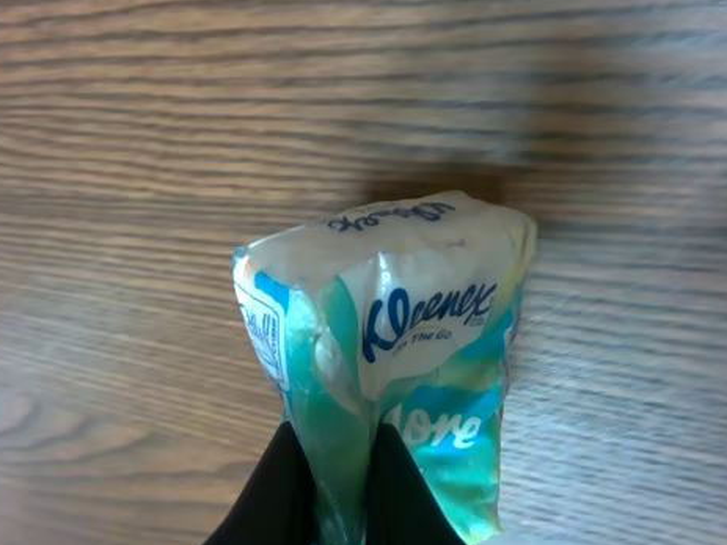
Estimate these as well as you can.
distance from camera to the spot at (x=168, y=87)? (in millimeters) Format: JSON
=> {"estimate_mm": 136}
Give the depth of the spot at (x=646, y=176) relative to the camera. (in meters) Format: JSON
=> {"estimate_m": 0.107}
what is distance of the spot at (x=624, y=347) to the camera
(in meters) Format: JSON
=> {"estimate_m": 0.121}
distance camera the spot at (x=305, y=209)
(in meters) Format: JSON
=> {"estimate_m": 0.135}
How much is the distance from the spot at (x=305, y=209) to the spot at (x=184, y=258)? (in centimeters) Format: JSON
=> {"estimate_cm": 4.6}
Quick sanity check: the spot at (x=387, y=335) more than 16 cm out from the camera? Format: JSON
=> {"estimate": false}
